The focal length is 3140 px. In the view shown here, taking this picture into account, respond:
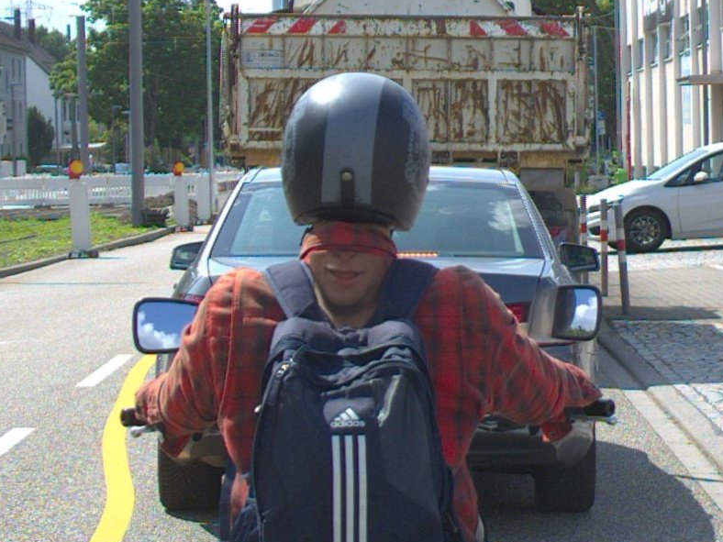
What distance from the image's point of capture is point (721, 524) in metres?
13.0

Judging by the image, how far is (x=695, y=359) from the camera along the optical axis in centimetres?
2237

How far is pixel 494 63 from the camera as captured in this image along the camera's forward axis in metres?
21.5

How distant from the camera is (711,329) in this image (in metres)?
25.3

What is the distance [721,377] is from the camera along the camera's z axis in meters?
20.6

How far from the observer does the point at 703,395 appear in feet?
63.2
